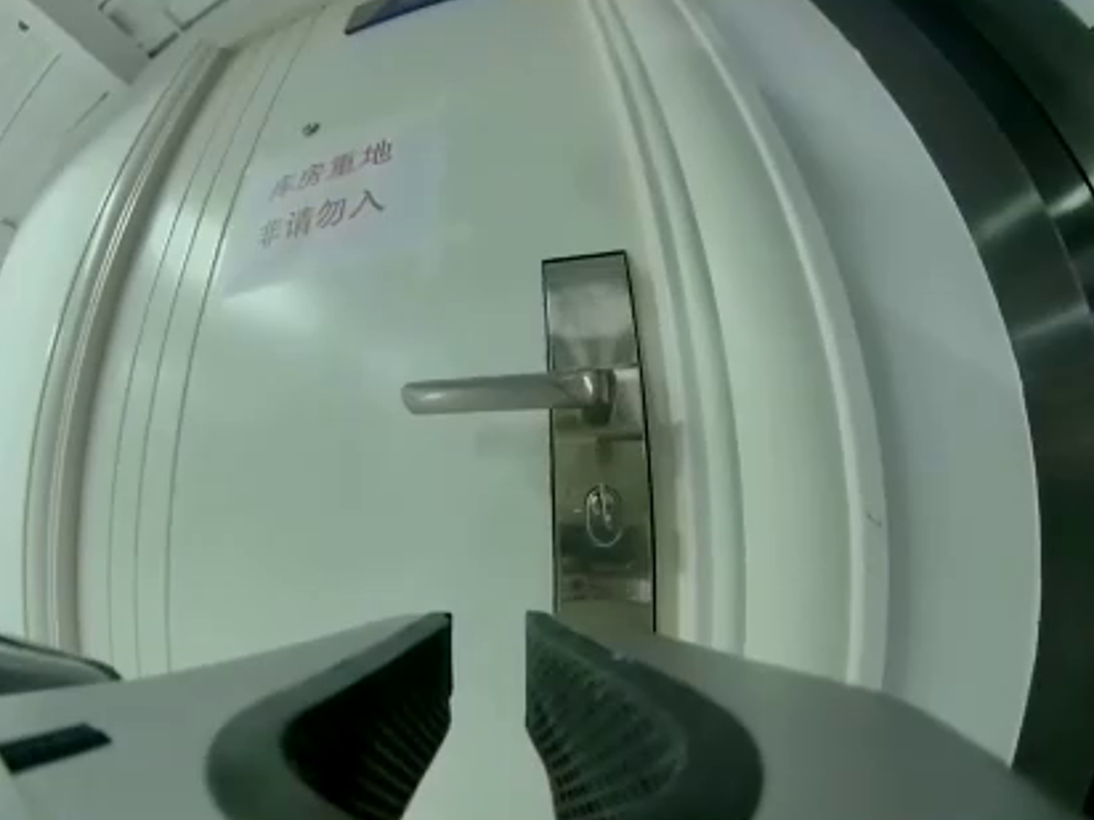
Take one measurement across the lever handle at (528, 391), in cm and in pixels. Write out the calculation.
True size ≈ 13.1 cm
Edge pixels: (407, 384), (611, 396)
Apparent size = √((611 − 407)² + (396 − 384)²) = 204 px
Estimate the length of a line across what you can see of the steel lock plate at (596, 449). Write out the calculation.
True size ≈ 6.6 cm
Edge pixels: (550, 443), (646, 439)
Apparent size = √((646 − 550)² + (443 − 439)²) = 96 px
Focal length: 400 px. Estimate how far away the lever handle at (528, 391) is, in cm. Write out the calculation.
Distance from the camera = focal length × true size / apparent size = 400 × 13.1 / 204 = 25.7 cm
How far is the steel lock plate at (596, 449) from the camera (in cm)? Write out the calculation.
Distance from the camera = focal length × true size / apparent size = 400 × 6.6 / 96 = 27.5 cm
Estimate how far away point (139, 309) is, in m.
0.52
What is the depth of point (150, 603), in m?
0.38
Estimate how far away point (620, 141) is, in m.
0.33
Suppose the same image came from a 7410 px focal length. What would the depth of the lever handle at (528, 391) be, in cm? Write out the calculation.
Distance from the camera = focal length × true size / apparent size = 7410 × 13.1 / 204 = 475.8 cm
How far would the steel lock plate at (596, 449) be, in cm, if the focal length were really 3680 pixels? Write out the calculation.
Distance from the camera = focal length × true size / apparent size = 3680 × 6.6 / 96 = 253.0 cm
